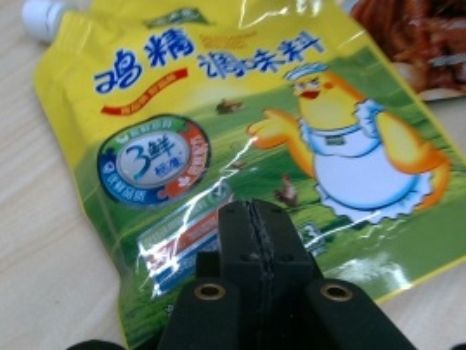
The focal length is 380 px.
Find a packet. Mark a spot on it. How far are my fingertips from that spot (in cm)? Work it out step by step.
Where the fingertips would meet: at (250, 229), depth ~ 11.2 cm
Packet: at (231, 99), depth ~ 14.7 cm
Ahead = object depth - fingertip depth = 14.7 - 11.2 = 3.5 cm
Right of the fingertips ~ -0.4 cm
Down from the fingertips ~ -4.9 cm
Straight-line distance = sqrt(ahead**2 + right**2 + down**2) = sqrt(3.5**2 + (-0.4)**2 + (-4.9)**2) = 6.0 cm
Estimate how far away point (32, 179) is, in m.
0.158
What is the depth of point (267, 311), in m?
0.076
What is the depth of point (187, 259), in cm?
11.7
